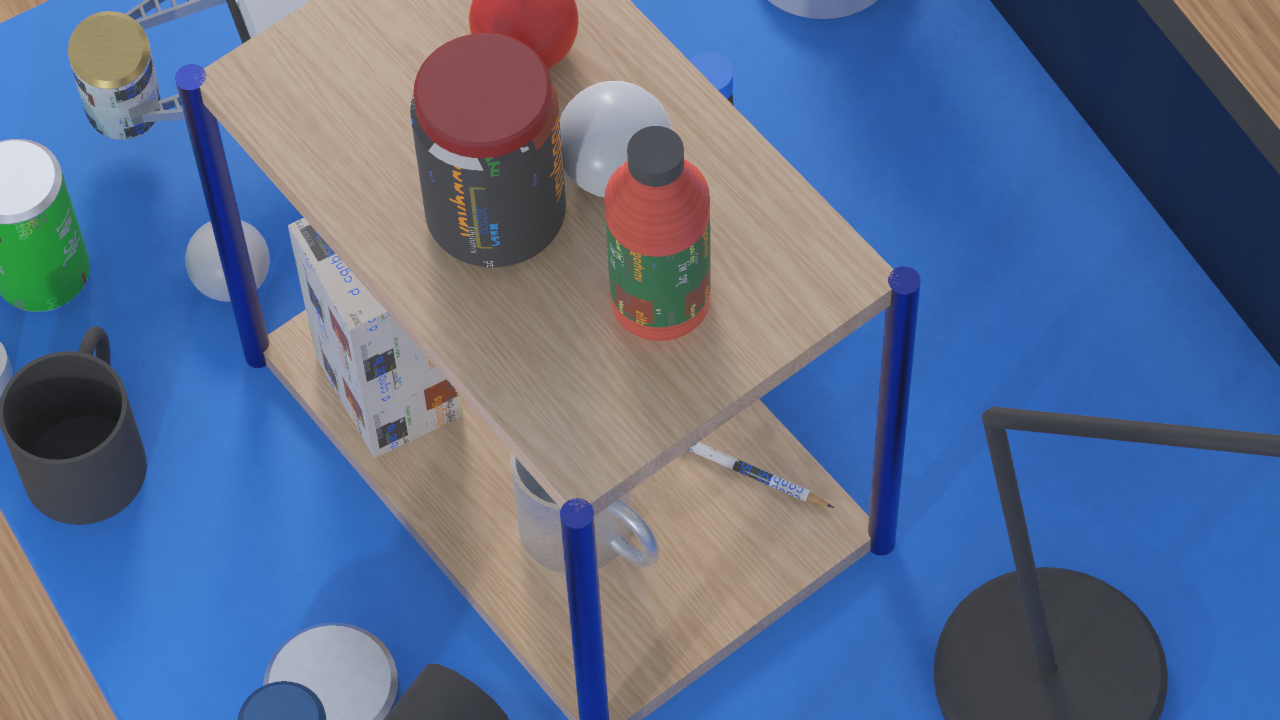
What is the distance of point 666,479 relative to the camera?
7.250ft

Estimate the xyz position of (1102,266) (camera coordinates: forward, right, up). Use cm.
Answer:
(230.3, 31.5, 6.4)

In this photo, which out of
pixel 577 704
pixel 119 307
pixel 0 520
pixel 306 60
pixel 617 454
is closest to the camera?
pixel 617 454

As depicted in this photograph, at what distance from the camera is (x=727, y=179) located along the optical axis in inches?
76.77

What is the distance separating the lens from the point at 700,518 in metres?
2.195

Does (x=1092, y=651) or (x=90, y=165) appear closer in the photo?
(x=1092, y=651)

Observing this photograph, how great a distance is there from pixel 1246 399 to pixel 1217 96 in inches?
8.63

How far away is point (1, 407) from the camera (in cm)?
217.0

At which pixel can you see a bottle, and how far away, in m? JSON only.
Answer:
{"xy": [658, 238], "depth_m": 1.805}

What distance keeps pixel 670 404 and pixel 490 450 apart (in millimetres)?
366

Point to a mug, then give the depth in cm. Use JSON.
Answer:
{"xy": [74, 434], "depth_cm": 225.2}

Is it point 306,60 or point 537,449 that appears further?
point 306,60

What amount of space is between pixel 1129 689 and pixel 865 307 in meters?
0.372

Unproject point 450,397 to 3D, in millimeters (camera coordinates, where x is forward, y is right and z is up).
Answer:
(2207, -124, -24)

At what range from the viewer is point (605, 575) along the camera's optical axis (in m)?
2.176

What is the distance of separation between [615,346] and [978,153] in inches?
21.06

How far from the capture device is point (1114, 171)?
234.1cm

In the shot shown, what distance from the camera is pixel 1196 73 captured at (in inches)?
85.18

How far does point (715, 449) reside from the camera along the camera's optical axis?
87.12 inches
